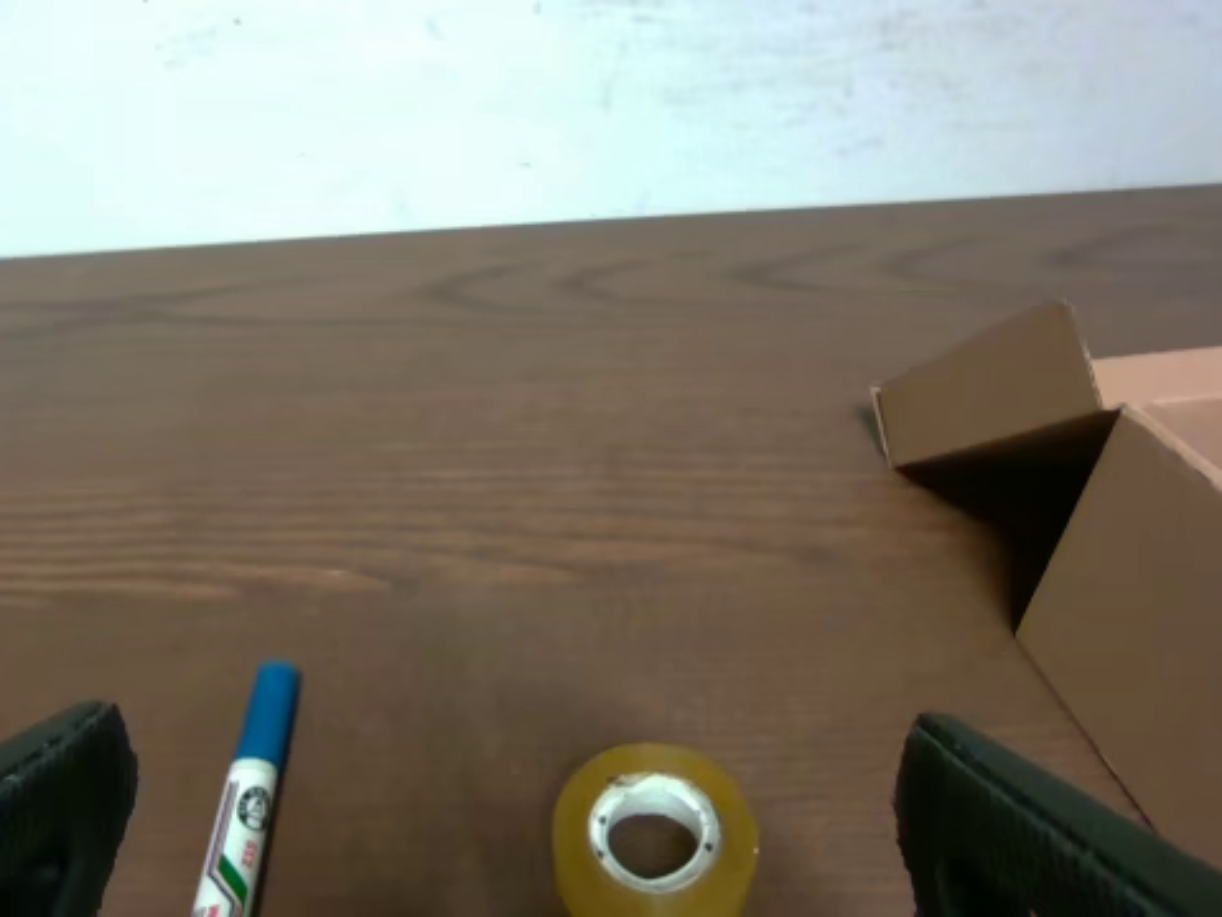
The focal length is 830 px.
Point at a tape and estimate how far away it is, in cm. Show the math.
Location: (668, 780)
Edges: (553, 830), (757, 830)
Apparent span = 757 - 553 = 204 px
Actual span ~ 5.6 cm
Distance from the camera = focal length * actual span / apparent span = 830 * 5.6 / 204 = 22.8 cm
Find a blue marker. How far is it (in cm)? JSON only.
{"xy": [243, 813], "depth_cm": 24.1}
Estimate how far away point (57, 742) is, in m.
0.083
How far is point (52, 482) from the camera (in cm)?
39.8
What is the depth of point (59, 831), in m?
0.083
